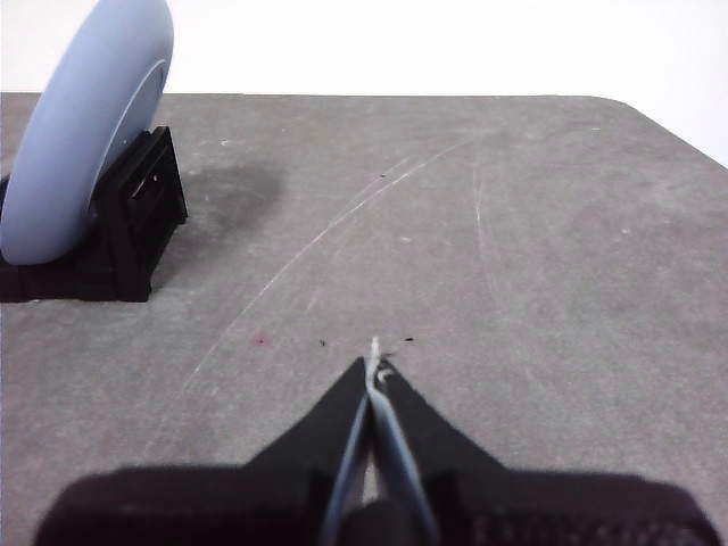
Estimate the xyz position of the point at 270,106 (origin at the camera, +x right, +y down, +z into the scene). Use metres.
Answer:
(-0.137, -0.220, 0.683)

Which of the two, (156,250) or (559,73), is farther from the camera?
(559,73)

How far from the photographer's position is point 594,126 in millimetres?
651

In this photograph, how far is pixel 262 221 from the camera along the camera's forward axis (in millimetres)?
428

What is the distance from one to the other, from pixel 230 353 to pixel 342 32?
1.758 ft

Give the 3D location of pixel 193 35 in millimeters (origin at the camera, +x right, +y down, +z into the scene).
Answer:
(-236, -311, 680)

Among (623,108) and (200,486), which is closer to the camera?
(200,486)

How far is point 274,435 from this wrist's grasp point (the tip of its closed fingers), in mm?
139

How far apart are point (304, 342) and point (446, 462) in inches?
9.14

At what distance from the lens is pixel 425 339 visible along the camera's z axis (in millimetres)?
313

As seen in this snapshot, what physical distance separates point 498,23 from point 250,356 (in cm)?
59.7

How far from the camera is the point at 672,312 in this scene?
34.2 centimetres

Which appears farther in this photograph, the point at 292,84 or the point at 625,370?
the point at 292,84

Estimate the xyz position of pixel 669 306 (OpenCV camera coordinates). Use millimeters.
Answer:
(199, 24, 346)

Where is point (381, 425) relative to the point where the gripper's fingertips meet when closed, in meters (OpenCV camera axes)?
(0.002, 0.006, -0.029)

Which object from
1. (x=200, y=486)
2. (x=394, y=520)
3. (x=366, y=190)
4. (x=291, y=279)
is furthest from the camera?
(x=366, y=190)

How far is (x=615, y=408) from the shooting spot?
0.272 m

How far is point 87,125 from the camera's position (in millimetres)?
255

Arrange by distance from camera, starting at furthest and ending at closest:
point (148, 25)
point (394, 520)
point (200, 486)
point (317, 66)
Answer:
point (317, 66)
point (148, 25)
point (394, 520)
point (200, 486)

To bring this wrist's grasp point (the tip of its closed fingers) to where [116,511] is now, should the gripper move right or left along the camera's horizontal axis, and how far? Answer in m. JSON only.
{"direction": "left", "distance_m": 0.026}

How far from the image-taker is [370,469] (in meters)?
0.225

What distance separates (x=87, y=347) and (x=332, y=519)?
27.3cm

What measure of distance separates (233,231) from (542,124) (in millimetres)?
433

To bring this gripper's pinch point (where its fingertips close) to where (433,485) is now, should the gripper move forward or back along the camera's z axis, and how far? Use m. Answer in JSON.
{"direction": "back", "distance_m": 0.065}

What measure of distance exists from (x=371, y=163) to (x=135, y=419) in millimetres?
354

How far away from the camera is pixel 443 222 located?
436 mm

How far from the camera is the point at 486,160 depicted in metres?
0.550
